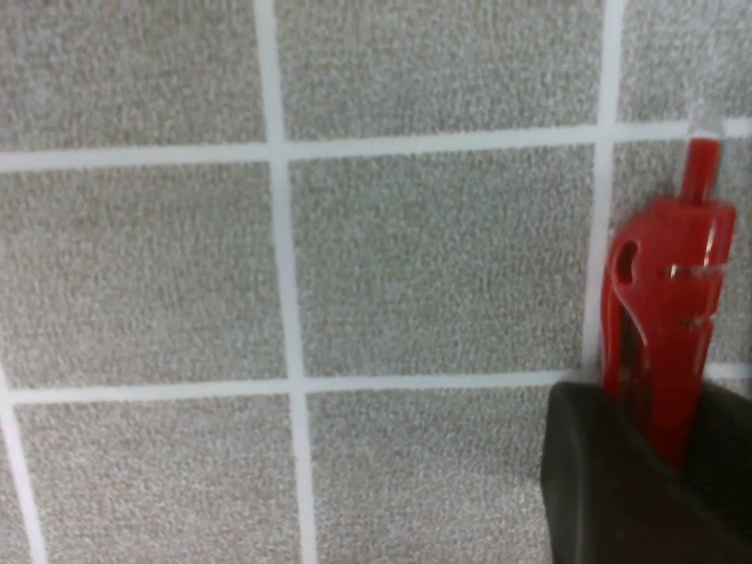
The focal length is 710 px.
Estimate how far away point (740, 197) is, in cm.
10.6
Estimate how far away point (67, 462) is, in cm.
11.9
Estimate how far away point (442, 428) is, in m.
0.12
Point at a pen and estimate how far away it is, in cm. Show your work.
Position in the image: (664, 306)
Opposite edges: (634, 412), (695, 134)
Span in the image = √((695 - 634)² + (412 - 134)²) = 285 px
Real span ≈ 4.2 cm
Depth = focal length × real span / span in the image = 710 × 4.2 / 285 = 10.5 cm
